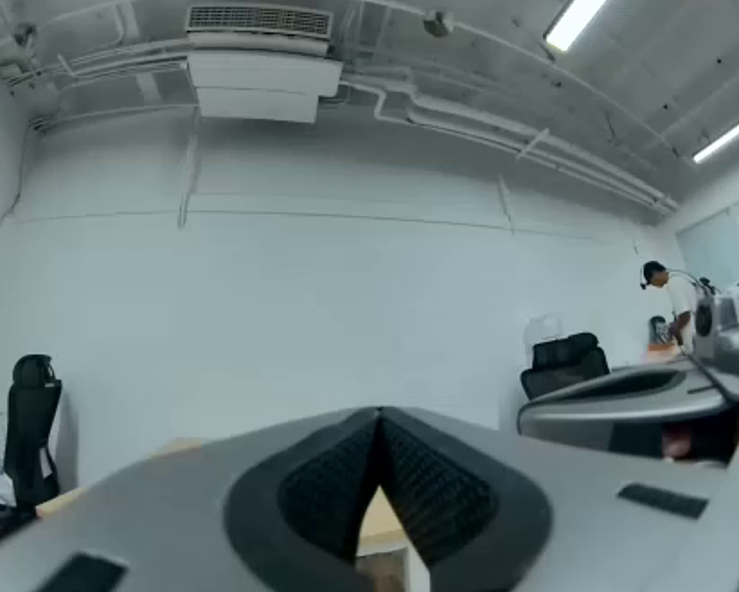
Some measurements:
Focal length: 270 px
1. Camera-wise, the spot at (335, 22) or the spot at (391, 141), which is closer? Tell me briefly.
The spot at (335, 22) is closer to the camera.
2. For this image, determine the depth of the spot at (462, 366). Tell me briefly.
Around 151 cm.
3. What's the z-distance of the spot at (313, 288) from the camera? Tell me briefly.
Roughly 142 cm.
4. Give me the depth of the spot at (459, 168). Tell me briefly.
It's roughly 193 cm from the lens.
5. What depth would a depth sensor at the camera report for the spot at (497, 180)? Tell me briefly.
Close to 201 cm.
